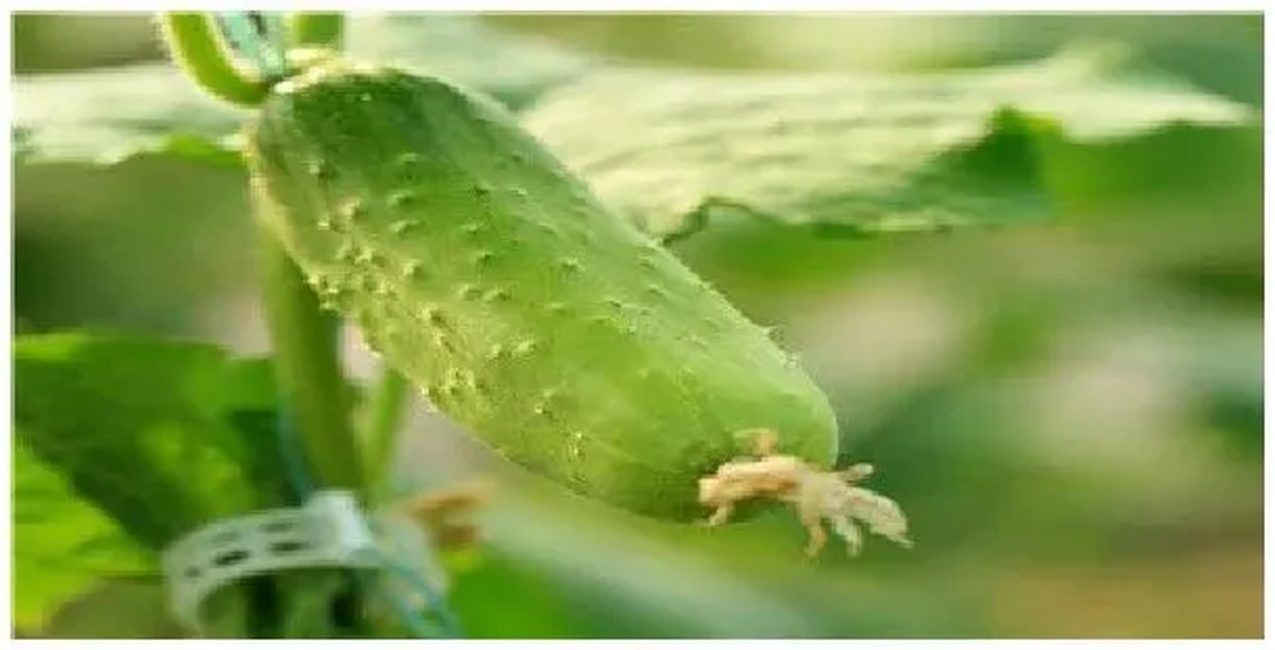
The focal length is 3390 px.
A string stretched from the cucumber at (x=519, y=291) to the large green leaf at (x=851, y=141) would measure 9 cm.
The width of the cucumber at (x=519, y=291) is 4 cm.
